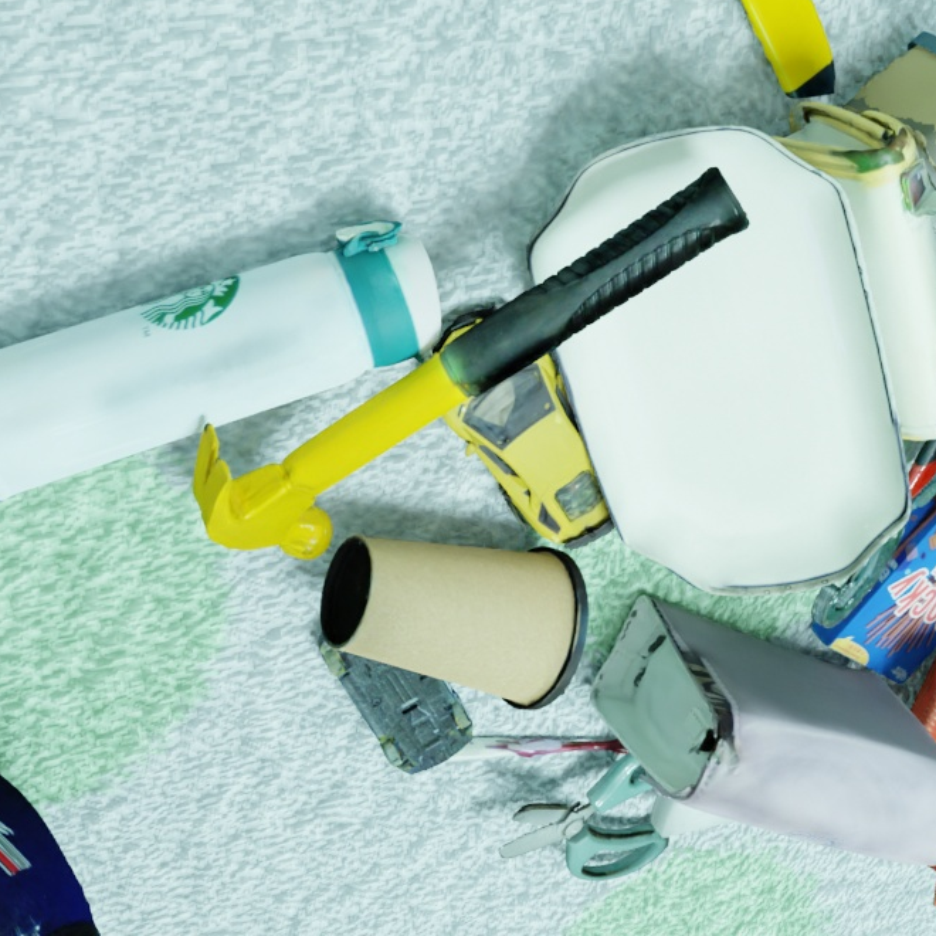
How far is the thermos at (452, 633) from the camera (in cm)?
71.1
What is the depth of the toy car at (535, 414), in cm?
70.3
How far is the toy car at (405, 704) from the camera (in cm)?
76.2
